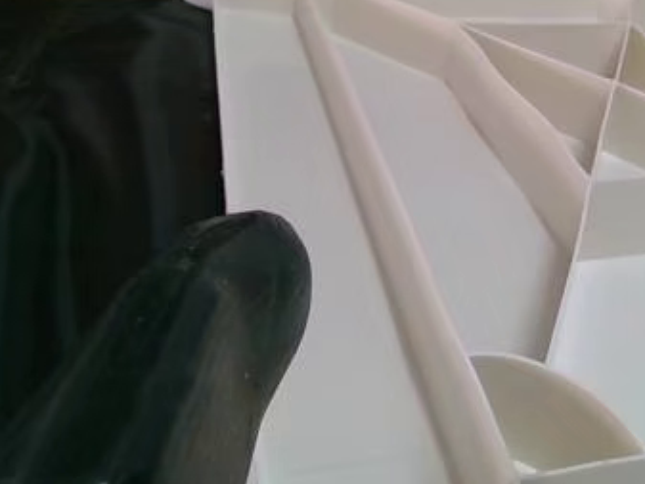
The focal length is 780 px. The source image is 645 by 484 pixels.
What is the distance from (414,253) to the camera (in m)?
0.205

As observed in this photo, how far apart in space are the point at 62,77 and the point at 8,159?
0.098 meters

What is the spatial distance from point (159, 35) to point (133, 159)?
0.171m

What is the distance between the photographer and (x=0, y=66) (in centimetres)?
45.1

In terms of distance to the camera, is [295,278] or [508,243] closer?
[295,278]

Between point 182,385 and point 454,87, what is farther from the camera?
point 454,87

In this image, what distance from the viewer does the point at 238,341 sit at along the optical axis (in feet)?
0.254

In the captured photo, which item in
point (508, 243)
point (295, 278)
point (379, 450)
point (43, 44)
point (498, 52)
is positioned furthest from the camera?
point (43, 44)

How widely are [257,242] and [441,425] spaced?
101 millimetres

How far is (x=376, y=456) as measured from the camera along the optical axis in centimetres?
16.2

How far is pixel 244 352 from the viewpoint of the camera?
79 mm

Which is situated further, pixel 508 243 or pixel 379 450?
pixel 508 243

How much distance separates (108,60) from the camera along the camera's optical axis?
18.01 inches

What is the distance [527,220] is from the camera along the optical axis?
0.265 meters

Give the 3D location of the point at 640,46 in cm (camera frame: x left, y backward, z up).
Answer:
(-17.1, -39.7, 10.5)

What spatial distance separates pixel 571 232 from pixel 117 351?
8.06 inches

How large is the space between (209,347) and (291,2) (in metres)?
0.411

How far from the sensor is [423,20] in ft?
1.302

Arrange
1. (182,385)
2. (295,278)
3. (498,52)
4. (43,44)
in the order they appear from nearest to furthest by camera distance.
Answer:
(182,385) < (295,278) < (498,52) < (43,44)

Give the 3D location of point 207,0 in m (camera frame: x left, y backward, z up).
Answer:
(0.074, -0.504, 0.156)

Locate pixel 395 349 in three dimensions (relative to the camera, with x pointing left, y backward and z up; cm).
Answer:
(-1.8, -19.0, -2.6)

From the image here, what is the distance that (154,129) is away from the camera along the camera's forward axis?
377 millimetres

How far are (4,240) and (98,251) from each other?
36 millimetres
